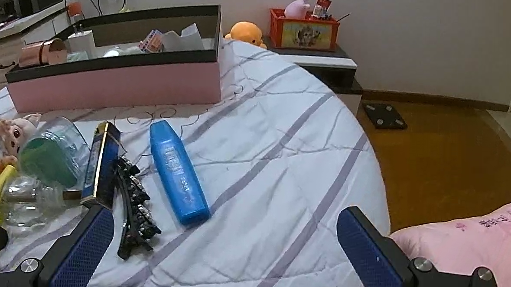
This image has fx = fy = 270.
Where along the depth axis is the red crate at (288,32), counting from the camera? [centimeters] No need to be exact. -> 117 cm
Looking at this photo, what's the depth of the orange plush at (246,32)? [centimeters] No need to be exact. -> 111 cm
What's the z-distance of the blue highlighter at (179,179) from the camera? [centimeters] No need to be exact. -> 18 cm
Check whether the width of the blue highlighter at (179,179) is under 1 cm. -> no
